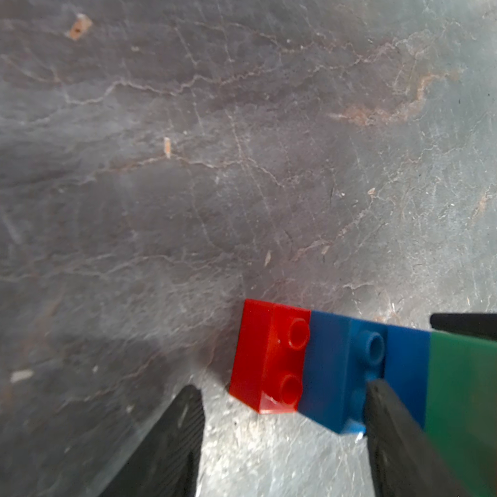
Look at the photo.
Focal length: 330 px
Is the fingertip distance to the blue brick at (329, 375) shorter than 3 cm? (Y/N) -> Y
